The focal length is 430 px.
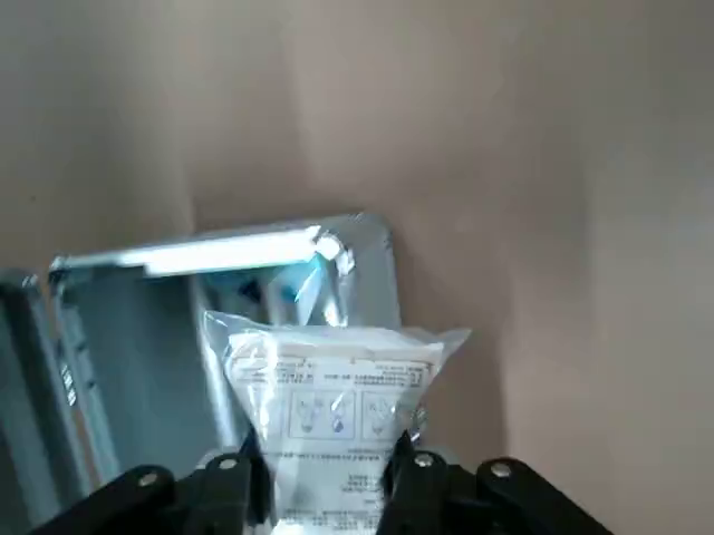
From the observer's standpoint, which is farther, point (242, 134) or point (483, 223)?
point (242, 134)

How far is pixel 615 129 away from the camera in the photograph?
0.836 feet

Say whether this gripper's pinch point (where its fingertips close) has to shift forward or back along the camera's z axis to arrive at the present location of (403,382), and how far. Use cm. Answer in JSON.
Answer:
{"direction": "back", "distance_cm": 3.9}

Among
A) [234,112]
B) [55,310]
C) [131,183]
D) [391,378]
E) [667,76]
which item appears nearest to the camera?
[391,378]

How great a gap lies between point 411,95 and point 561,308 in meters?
0.169

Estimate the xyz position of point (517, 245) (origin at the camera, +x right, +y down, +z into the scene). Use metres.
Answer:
(0.103, -0.015, 0.280)

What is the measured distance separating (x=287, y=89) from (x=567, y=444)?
0.311 m

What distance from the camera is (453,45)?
0.865 ft

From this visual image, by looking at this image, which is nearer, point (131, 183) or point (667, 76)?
point (667, 76)

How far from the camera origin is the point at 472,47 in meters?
0.262

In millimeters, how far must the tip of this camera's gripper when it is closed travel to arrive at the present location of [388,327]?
117

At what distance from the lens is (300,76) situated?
0.940ft

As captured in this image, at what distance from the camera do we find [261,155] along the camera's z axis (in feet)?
0.994

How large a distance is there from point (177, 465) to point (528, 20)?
358mm

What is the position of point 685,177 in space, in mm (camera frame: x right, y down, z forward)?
(192, -54, 252)

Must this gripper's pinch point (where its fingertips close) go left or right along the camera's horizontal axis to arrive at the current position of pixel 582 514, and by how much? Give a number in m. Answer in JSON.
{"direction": "right", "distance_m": 0.054}

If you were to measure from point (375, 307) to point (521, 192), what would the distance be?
0.122 metres

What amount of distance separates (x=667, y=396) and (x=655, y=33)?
221 mm

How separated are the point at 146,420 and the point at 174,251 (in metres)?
0.126

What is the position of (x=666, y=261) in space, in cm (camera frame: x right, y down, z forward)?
(18.9, -0.5, 26.3)

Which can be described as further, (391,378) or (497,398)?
(497,398)

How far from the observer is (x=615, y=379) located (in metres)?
0.284

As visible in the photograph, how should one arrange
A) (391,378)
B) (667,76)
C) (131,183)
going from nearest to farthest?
(391,378)
(667,76)
(131,183)

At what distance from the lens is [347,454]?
114 mm

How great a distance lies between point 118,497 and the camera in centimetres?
9.4

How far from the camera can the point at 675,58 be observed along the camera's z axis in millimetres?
241

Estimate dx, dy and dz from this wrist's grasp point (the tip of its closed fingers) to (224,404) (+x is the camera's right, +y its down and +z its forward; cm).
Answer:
(-9.6, 5.1, 18.0)
